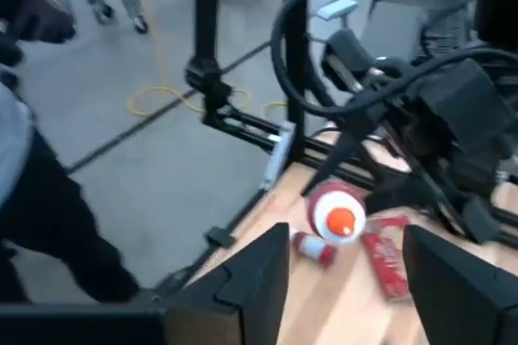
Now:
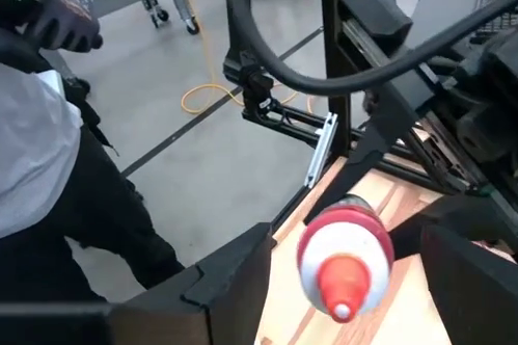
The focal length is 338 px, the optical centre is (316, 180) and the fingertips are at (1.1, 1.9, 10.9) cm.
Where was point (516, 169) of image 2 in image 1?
[439, 160]
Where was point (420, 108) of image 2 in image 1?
[380, 119]
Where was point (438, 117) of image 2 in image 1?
[390, 124]
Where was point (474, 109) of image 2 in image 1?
[413, 121]
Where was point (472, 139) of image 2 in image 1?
[411, 140]
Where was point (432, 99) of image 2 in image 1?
[387, 112]
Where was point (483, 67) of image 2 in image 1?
[416, 100]
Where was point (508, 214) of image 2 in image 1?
[433, 188]
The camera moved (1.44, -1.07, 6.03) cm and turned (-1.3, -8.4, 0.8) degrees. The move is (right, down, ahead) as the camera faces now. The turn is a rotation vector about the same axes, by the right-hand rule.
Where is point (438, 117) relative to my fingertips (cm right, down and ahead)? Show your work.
Match in image 1: (390, 124)
Lens distortion: small
Without the rotation = (390, 124) rotated by (1.3, 8.4, -0.8) degrees = (444, 112)
Parallax in x = 444 - 438 = 6 px, too small to triangulate
Estimated depth ≈ 15.7 cm
Right of the camera = (x - centre x) * depth / focal length = (438 - 316) * 15.7 / 338 = 5.7 cm
Down from the camera = (y - centre y) * depth / focal length = (117 - 180) * 15.7 / 338 = -2.9 cm
Offset = (right, down, depth) - fingertips = (5.7, -2.9, 15.7) - (1.1, 1.9, 10.9) = (4.6, -4.8, 4.8) cm
Would closing now pinch that exact spot? no
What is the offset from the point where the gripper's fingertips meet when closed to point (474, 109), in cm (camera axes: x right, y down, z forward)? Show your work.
Match in image 1: (413, 121)
Lens distortion: small
Without the rotation = (413, 121) rotated by (1.3, 8.4, -0.8) degrees = (469, 108)
Parallax in x = 469 - 474 = -5 px, too small to triangulate
Estimated depth ≈ 14.1 cm
Right of the camera = (x - centre x) * depth / focal length = (474 - 316) * 14.1 / 338 = 6.6 cm
Down from the camera = (y - centre y) * depth / focal length = (109 - 180) * 14.1 / 338 = -3.0 cm
Offset = (right, down, depth) - fingertips = (6.6, -3.0, 14.1) - (1.1, 1.9, 10.9) = (5.5, -4.9, 3.2) cm
Would closing now pinch that exact spot? no
